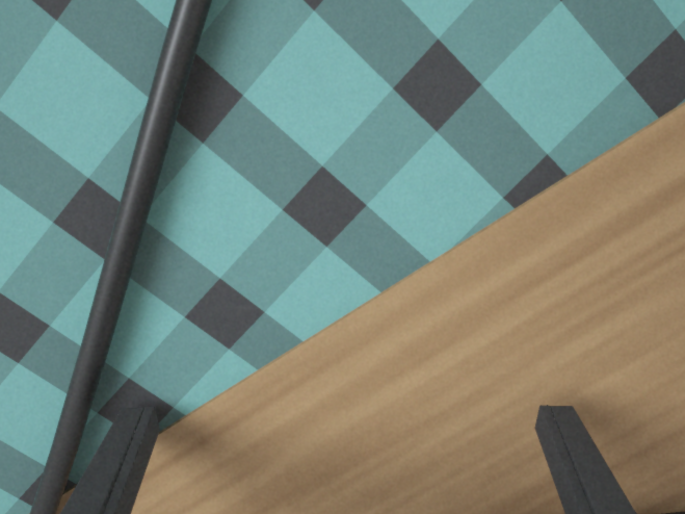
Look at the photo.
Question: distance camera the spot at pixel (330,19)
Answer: 0.112 metres, roughly.

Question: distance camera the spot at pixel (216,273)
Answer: 0.129 metres, roughly.

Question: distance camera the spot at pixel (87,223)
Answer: 0.123 metres, roughly.

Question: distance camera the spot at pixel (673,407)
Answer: 0.148 metres, roughly.

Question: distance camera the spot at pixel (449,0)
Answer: 0.112 metres, roughly.

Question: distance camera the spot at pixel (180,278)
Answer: 0.129 metres, roughly.

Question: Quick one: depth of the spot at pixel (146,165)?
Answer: Roughly 0.113 metres.

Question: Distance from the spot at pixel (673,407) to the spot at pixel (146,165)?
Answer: I get 0.133 metres.

